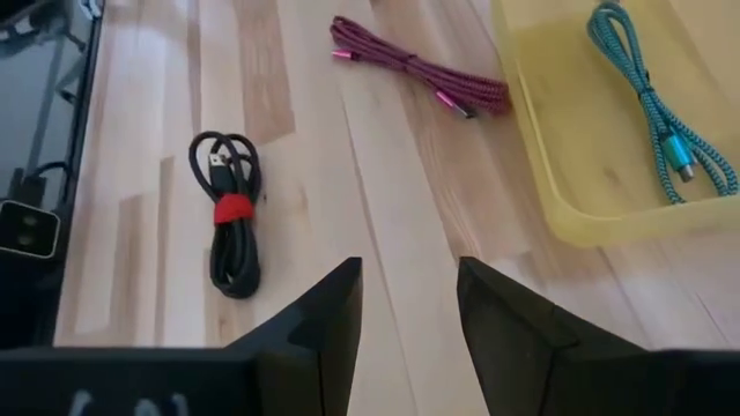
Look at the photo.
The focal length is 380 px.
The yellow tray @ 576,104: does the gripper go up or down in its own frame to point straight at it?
up

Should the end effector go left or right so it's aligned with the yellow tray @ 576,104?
right

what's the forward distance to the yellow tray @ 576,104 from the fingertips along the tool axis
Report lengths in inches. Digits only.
6.0

